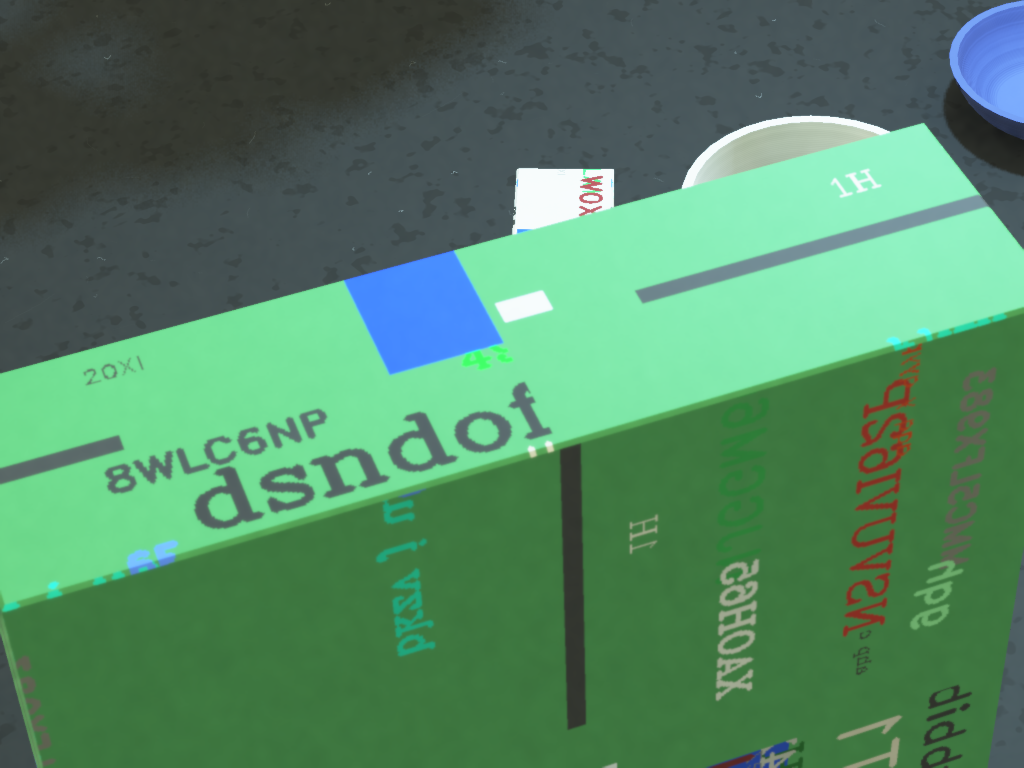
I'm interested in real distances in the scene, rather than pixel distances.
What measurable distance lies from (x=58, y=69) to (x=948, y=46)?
13.74 inches

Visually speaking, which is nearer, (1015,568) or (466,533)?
(466,533)

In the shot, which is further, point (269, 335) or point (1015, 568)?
point (1015, 568)

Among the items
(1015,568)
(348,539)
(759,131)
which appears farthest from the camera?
(759,131)

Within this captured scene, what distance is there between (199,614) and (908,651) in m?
0.161

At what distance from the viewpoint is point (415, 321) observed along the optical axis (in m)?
0.468

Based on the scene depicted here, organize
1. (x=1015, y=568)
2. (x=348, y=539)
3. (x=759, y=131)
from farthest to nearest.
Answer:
(x=759, y=131) > (x=1015, y=568) > (x=348, y=539)

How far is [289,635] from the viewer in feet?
1.484

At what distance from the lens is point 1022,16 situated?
976 mm

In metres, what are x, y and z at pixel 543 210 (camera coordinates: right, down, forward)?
(0.010, -0.055, 0.814)

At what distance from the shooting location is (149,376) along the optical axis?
46.0 centimetres

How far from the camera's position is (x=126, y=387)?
0.458 metres

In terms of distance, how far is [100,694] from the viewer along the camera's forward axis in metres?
0.445

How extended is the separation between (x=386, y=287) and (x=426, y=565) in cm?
5.5

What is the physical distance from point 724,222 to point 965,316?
50 mm

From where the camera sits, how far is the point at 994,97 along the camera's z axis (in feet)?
3.165

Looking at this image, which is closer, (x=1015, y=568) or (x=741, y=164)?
(x=1015, y=568)

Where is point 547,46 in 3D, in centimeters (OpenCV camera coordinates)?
(1.4, -13.3, 100.3)

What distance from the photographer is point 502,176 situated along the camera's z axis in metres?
0.948

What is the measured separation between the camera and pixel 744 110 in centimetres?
97.1

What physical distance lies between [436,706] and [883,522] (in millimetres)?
93

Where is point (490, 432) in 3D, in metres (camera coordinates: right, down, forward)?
(-0.004, 0.009, 0.447)

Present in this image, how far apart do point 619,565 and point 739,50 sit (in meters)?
0.554
